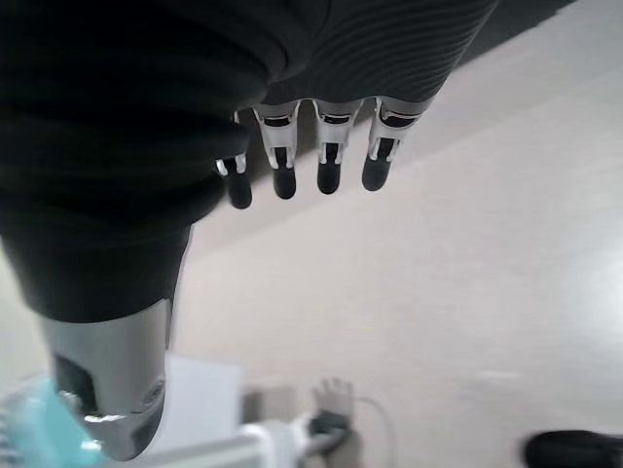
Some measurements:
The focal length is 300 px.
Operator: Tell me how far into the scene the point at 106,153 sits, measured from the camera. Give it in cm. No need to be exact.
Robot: 4 centimetres
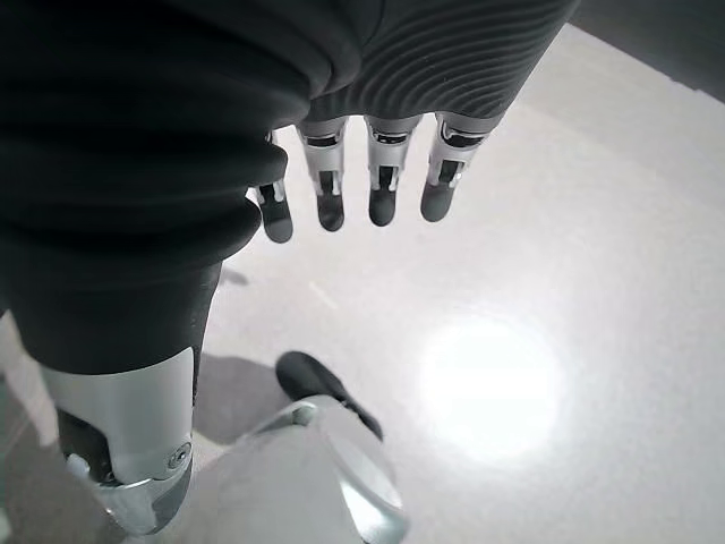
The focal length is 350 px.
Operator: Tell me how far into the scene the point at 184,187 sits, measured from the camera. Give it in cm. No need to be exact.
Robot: 5 centimetres
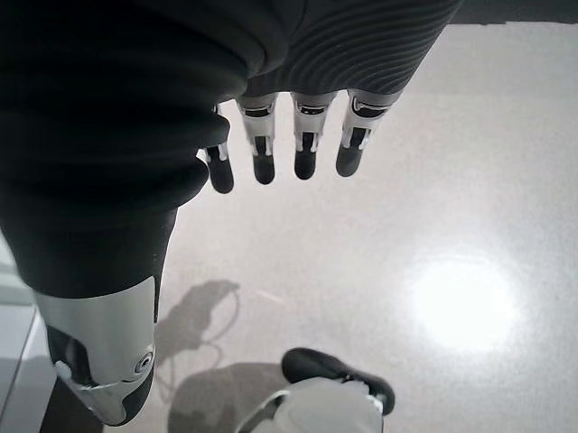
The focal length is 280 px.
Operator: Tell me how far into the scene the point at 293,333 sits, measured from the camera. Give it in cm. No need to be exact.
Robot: 48 centimetres
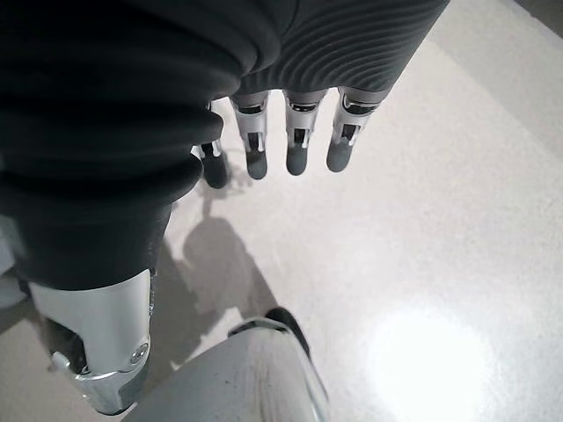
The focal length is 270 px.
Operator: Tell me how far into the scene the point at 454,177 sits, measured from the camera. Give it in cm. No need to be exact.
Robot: 46 centimetres
